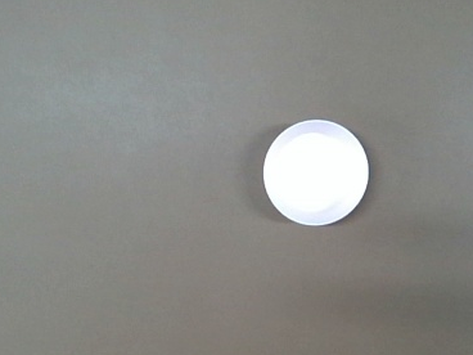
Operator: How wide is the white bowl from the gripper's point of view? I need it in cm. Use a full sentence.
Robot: The white bowl has a width of 12.4 cm.
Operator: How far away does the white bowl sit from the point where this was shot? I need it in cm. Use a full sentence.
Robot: In this image, the depth of the white bowl is roughly 60.9 cm.
